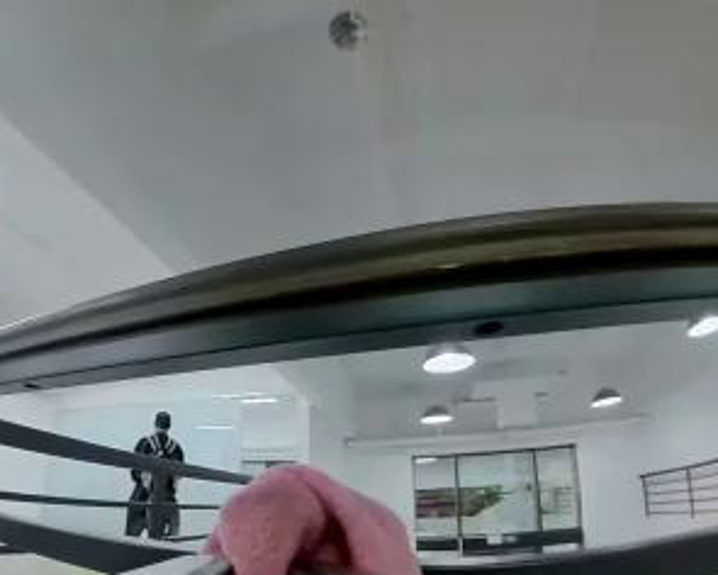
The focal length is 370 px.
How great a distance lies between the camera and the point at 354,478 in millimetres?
6396

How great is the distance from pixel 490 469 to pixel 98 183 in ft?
24.041

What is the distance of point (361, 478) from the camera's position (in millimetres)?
6390

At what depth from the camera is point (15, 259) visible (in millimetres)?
2805

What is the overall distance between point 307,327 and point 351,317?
0.102ft

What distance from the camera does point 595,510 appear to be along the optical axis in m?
5.614

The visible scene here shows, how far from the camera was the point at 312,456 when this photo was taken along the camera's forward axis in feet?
14.252

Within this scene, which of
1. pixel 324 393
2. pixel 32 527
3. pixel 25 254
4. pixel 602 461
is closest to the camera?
pixel 32 527

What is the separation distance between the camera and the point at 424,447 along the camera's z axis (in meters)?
6.570

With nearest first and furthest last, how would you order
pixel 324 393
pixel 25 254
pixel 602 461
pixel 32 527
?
pixel 32 527 → pixel 25 254 → pixel 324 393 → pixel 602 461

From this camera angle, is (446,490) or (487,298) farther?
(446,490)

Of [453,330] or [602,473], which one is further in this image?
[602,473]

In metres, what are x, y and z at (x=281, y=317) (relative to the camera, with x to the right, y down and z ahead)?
(-0.055, 0.021, 0.258)

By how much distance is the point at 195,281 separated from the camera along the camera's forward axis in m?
0.272

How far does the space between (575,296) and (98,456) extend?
1.463 m

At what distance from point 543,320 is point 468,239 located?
0.238ft

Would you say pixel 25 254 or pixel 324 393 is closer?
pixel 25 254

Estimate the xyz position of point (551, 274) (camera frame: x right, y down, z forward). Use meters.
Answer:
(0.127, -0.012, 0.245)

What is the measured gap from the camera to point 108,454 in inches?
41.74

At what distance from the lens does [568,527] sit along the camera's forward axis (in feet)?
18.658

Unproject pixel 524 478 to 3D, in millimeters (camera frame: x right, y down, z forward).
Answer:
(3271, 3377, 6265)

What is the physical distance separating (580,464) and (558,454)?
45.0 cm

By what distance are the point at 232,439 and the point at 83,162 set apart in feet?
13.505
